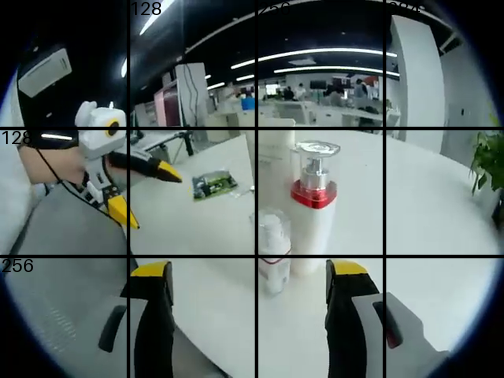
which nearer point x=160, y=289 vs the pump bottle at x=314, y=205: point x=160, y=289
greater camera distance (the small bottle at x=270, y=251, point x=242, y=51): point x=242, y=51
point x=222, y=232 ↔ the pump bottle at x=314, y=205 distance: 8 in
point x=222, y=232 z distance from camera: 12 in
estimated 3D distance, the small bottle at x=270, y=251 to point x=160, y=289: 4 in
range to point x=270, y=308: 6 in
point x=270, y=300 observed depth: 7 in
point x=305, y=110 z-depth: 69 in
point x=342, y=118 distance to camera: 74 in
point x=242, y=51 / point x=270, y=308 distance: 206 in
